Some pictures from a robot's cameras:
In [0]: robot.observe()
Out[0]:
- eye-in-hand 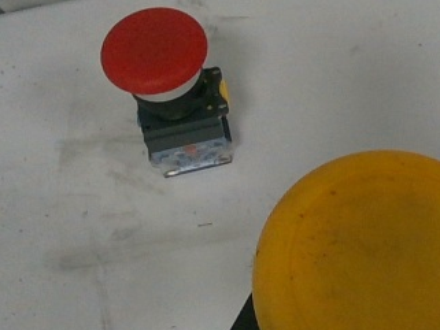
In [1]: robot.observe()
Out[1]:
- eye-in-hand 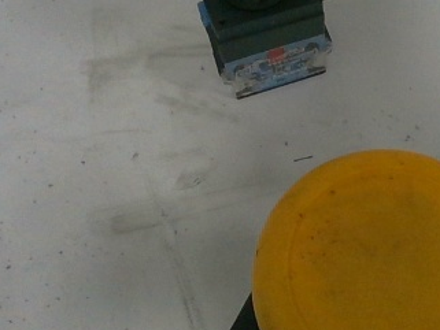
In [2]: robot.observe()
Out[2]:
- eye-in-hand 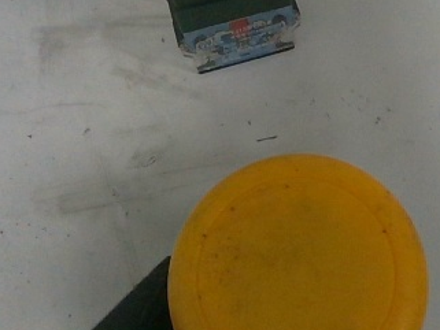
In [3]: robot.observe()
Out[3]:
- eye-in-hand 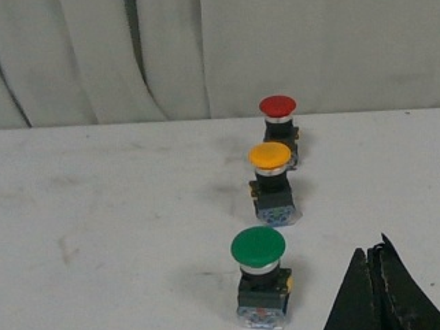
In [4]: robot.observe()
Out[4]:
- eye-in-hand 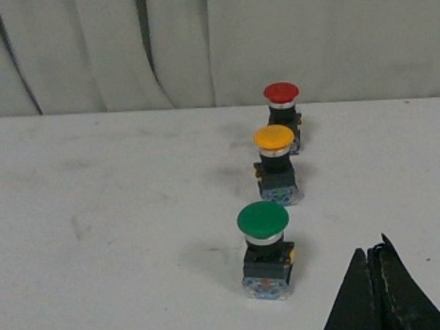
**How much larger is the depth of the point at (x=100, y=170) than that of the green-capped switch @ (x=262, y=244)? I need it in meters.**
0.224

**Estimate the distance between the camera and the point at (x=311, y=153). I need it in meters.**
0.605

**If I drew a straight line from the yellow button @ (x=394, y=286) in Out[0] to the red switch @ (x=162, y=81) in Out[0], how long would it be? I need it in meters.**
0.145

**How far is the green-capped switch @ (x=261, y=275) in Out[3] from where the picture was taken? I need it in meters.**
0.381

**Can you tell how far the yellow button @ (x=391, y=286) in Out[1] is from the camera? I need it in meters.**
0.067

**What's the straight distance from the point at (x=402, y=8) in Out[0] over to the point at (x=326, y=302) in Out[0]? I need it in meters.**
0.257

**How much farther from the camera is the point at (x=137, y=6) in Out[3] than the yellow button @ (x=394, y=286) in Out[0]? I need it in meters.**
0.532

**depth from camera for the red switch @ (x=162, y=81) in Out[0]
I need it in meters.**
0.197

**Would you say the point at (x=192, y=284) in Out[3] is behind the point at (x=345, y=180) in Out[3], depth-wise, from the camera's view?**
No.

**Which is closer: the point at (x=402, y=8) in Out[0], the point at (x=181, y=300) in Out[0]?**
point at (x=181, y=300) in Out[0]

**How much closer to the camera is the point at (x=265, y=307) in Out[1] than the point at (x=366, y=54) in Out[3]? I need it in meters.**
0.543

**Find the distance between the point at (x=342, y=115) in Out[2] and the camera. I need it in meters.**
0.164

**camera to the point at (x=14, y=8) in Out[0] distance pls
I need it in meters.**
0.316

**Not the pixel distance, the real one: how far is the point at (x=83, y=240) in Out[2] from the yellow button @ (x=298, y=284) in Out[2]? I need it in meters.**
0.100

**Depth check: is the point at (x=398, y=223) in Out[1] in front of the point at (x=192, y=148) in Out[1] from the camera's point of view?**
Yes.

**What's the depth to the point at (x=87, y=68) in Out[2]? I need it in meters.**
0.181

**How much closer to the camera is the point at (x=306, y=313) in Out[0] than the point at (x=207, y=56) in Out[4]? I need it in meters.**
0.599

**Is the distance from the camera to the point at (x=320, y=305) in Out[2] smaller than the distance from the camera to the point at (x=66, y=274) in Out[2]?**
Yes.

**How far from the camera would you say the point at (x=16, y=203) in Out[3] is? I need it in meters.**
0.596

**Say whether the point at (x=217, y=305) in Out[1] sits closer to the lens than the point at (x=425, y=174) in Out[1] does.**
No.

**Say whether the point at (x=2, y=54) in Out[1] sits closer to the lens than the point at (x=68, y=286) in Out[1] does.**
No.

